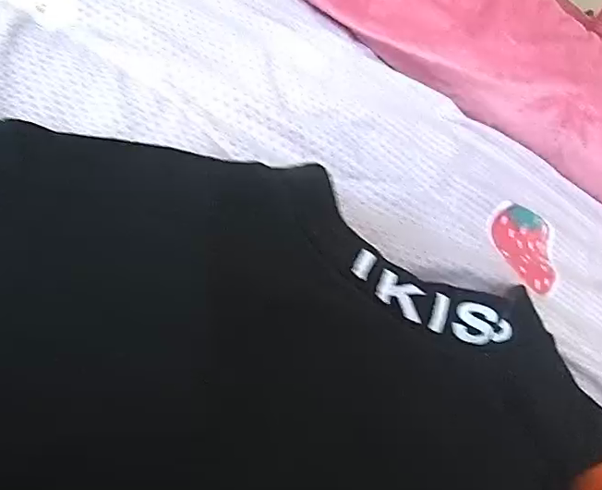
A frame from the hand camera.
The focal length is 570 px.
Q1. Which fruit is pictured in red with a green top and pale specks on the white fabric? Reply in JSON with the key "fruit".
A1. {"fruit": "strawberry"}

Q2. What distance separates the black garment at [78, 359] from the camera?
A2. 5.5 inches

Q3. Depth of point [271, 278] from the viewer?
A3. 7.9 inches

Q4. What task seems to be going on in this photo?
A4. A piece of clothing seems to be being handled on a fabric surface, perhaps to fold it or lay it flat.

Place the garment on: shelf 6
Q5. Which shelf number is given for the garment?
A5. Shelf 6

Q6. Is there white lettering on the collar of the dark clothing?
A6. Yes, there is white lettering on the collar.

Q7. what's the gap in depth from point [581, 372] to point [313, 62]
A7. 1.9 inches

